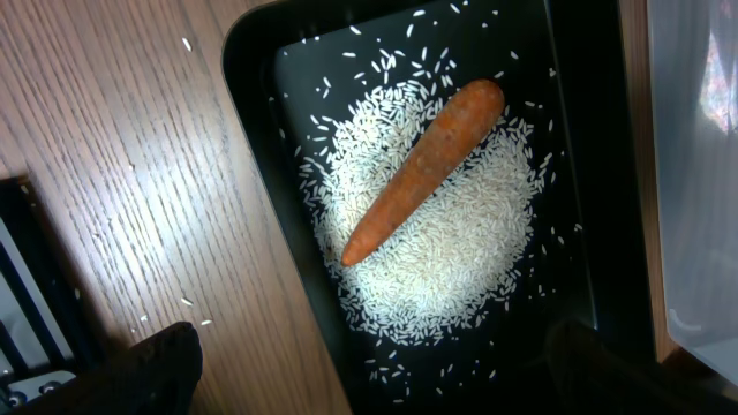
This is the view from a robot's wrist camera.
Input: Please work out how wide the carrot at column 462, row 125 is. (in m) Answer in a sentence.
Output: The estimated width of the carrot at column 462, row 125 is 0.022 m.
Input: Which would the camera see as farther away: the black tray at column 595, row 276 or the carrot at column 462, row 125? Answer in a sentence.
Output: In this photo, of the black tray at column 595, row 276 and the carrot at column 462, row 125, the more distant one is the black tray.
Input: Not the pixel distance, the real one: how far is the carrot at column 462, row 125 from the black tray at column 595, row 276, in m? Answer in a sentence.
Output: The carrot at column 462, row 125 and the black tray at column 595, row 276 are 0.148 m apart.
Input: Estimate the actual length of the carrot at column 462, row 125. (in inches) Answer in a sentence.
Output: From one end to the other, the carrot at column 462, row 125 is roughly 5.1 in.
